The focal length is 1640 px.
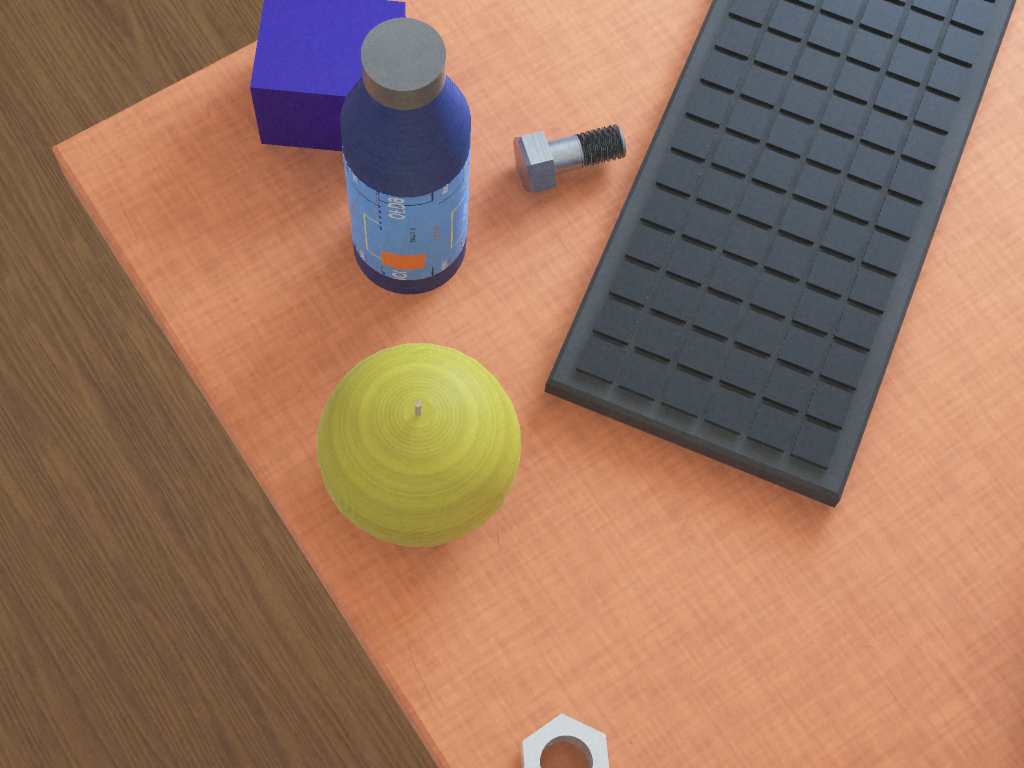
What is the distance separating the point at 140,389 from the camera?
1.408 meters

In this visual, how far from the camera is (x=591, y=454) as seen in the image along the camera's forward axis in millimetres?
686

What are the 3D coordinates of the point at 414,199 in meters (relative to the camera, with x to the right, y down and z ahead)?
(-0.037, -0.070, 0.626)

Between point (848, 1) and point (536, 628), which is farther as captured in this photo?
point (848, 1)

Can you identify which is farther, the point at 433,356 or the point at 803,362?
the point at 803,362

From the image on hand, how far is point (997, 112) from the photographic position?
75.4 cm

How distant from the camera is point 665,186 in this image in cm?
71.5

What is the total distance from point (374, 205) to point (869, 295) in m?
0.217

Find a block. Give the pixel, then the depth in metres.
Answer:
(310,66), 0.692 metres

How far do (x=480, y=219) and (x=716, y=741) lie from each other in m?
0.246

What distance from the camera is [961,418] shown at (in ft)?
2.294

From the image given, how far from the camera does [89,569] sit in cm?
135.0

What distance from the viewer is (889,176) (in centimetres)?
72.4

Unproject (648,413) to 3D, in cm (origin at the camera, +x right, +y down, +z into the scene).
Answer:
(5.7, 1.2, 67.9)

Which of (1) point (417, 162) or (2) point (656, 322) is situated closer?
(1) point (417, 162)

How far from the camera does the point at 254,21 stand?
5.068ft

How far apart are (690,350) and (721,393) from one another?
23 millimetres

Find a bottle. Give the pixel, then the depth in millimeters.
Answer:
[406, 160], 604 millimeters

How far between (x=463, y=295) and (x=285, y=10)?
5.65 inches
